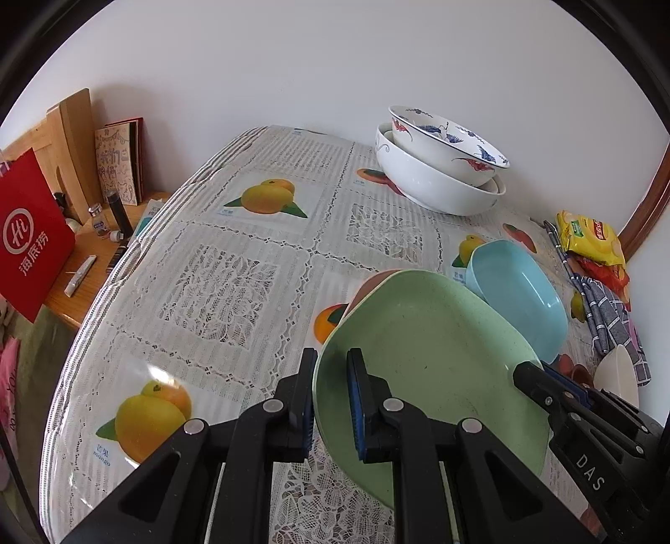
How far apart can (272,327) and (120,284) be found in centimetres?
14.6

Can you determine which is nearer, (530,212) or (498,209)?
(498,209)

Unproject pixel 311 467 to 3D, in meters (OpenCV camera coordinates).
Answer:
(-0.012, 0.106, 0.128)

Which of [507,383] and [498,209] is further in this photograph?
[498,209]

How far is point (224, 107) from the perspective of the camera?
36.5cm

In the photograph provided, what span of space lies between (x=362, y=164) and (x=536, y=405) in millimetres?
359

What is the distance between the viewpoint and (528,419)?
0.117 meters

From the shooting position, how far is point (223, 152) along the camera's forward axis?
309 mm

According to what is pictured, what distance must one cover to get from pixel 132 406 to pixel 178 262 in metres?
0.124

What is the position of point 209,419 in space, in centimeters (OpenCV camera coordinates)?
(-7.5, 7.9, 13.2)

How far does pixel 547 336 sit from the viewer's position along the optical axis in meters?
0.214

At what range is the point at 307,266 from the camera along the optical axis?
0.214 m

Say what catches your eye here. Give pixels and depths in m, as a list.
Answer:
- plate (427, 356): 0.148 m
- fruit-print tablecloth (226, 285): 0.190 m

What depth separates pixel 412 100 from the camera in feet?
1.072

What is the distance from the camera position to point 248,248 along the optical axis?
21.4 centimetres

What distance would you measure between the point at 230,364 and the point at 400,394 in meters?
0.108

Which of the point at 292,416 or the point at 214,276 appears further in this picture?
the point at 214,276

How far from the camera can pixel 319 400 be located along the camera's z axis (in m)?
0.096
